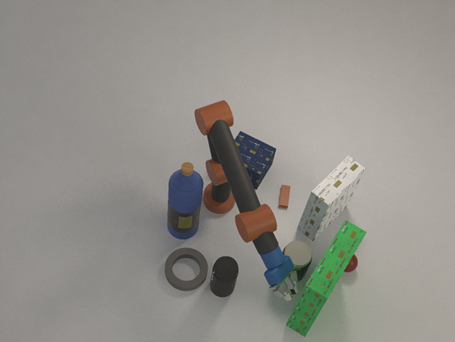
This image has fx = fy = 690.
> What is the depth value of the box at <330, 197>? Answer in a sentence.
I'd say 1.77 m.
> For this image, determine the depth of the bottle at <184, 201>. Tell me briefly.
Approximately 1.72 m.
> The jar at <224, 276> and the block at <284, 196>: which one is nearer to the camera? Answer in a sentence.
The jar is closer to the camera.
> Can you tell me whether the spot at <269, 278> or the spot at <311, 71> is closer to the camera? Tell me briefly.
The spot at <269, 278>, it seems.
